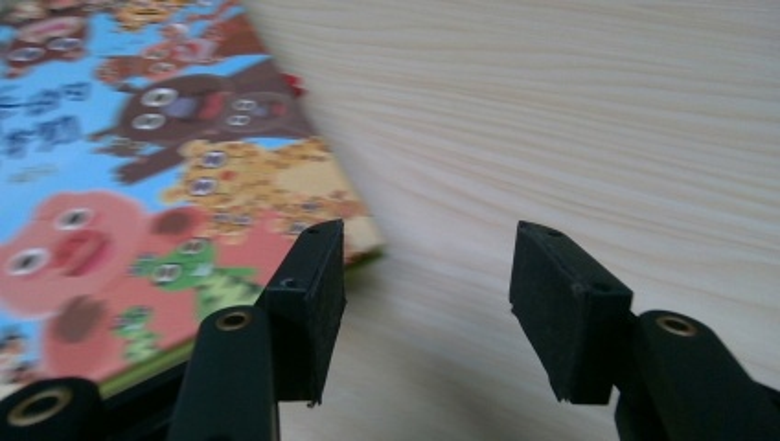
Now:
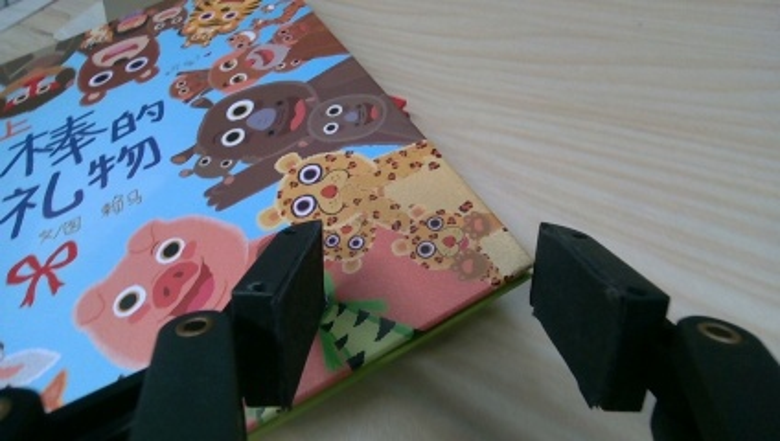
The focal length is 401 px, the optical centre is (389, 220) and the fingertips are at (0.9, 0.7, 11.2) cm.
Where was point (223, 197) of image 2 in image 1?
[131, 175]
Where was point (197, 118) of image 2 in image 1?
[119, 101]
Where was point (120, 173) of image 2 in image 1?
[35, 146]
